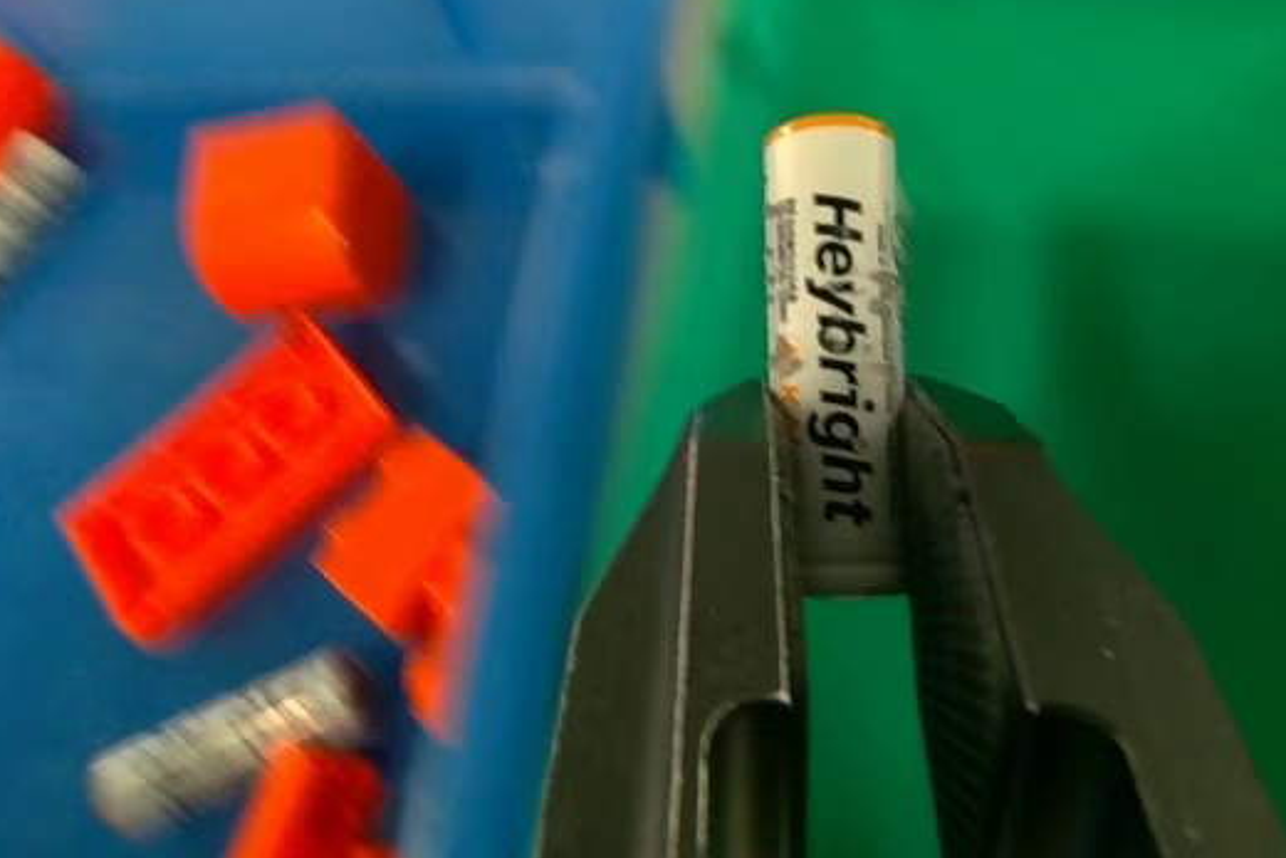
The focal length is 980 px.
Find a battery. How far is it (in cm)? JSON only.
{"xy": [834, 201], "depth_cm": 9.8}
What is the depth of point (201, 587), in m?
0.188
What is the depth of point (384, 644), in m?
0.185
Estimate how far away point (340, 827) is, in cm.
16.9
